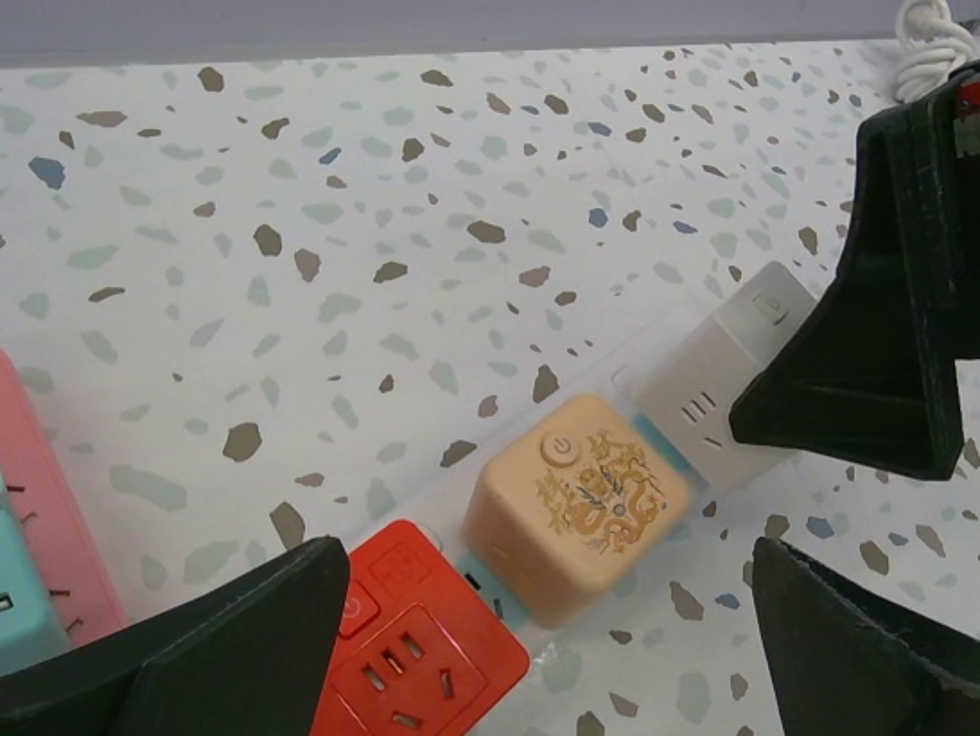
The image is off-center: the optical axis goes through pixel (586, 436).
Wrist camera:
where's the white socket adapter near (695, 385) relative to the fingertips? xyz in cm, axes x forward, y left, z up
Answer: 11.1, -4.9, 4.3
